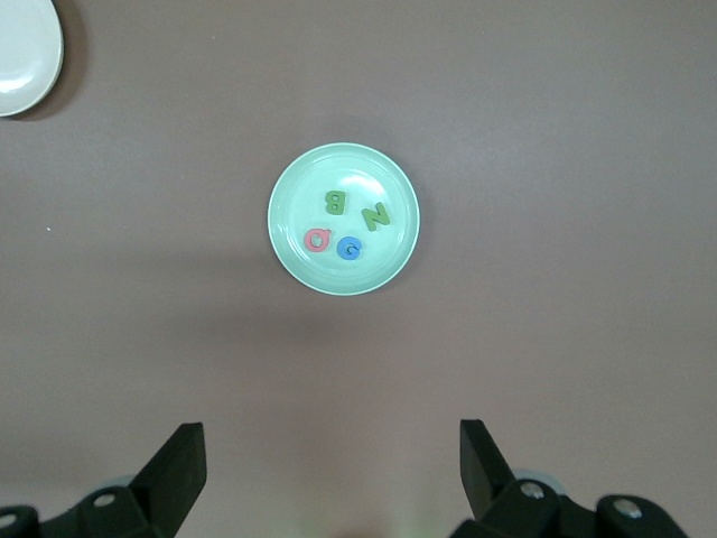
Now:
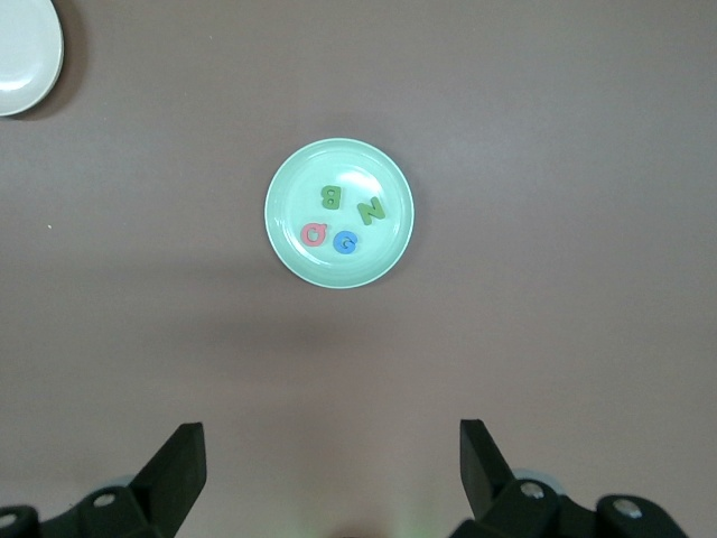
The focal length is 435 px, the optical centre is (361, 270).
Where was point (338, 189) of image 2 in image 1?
[343, 195]
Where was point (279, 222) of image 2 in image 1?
[282, 228]
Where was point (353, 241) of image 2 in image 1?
[357, 247]
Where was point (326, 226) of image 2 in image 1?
[330, 232]
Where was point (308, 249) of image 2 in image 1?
[311, 255]
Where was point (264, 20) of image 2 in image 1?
[269, 21]
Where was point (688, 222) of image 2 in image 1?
[697, 231]
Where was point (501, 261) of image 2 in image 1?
[507, 269]
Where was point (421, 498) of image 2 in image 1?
[423, 504]
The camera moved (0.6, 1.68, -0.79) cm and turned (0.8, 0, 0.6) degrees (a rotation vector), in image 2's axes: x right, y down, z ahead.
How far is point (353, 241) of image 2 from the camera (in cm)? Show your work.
In image 1: (357, 247)
Lens distortion: small
Corrected for the turn = (357, 247) rotated by (-0.8, 0, -0.6) degrees = (357, 253)
Shift in y = 253 - 241 = 12 px
Pixels from centre = 253 - 270 = -17 px
Depth = (focal length · move down - pixels from centre · move ahead) / shift = (435 · 1.68 - (-17) · (-0.79)) / 12 = (730.8 - 13.43) / 12 = 717.37 / 12 = 59.8 cm
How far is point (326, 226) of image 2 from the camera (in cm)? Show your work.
In image 1: (330, 232)
Lens distortion: small
Corrected for the turn = (330, 232) rotated by (-0.8, 0, -0.6) degrees = (330, 238)
Shift in y = 238 - 226 = 12 px
Pixels from centre = 238 - 270 = -32 px
Depth = (focal length · move down - pixels from centre · move ahead) / shift = (435 · 1.68 - (-32) · (-0.79)) / 12 = (730.8 - 25.28) / 12 = 705.52 / 12 = 58.8 cm
